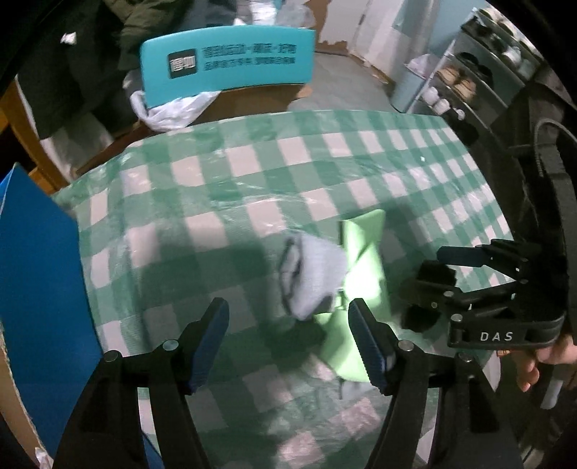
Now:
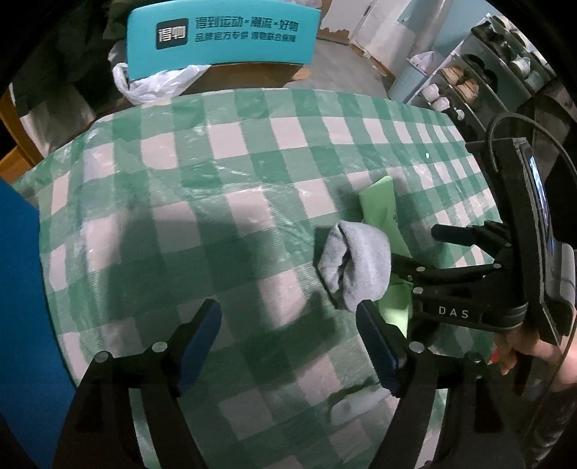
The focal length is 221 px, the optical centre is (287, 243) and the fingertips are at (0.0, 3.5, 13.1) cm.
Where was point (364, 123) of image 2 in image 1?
[359, 136]
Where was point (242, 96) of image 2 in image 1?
[252, 121]
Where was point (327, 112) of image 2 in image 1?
[326, 129]
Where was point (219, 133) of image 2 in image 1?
[236, 154]
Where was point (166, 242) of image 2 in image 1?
[200, 244]
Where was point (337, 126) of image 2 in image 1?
[335, 141]
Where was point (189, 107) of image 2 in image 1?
[208, 133]
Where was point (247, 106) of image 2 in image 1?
[257, 130]
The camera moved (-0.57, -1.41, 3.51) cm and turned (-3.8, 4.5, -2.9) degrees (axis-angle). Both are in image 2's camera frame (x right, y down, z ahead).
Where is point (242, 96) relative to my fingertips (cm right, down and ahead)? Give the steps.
In image 1: (252, 121)
Lens distortion: too large to triangulate
Estimated depth ≈ 17.2 cm
Right of the camera ≈ -4.2 cm
Down from the camera ≈ -13.9 cm
Offset = (right, down, depth) - fingertips = (-4.2, -13.9, 17.2) - (0.0, 3.5, 13.1) = (-4.2, -17.4, 4.1) cm
Between the fingers? no
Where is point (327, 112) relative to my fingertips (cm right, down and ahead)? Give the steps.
In image 1: (326, 129)
Lens distortion: significant, but it mostly cancels in the depth
Without the rotation = (326, 129) rotated by (3.8, -4.5, 2.9) degrees = (316, 113)
Disparity in x = 316 - 327 = -11 px
Pixels from centre = 316 - 287 = 29 px
Depth = (focal length * move right - pixels from centre * move ahead) / disparity = (221 * (-0.57) - 29 * 3.51) / (-11) = (-125.97 - 101.79) / (-11) = -227.76 / (-11) = 20.7 cm
Right of the camera ≈ 4.4 cm
Down from the camera ≈ -14.2 cm
Offset = (right, down, depth) - fingertips = (4.4, -14.2, 20.7) - (0.0, 3.5, 13.1) = (4.4, -17.7, 7.6) cm
Between the fingers? no
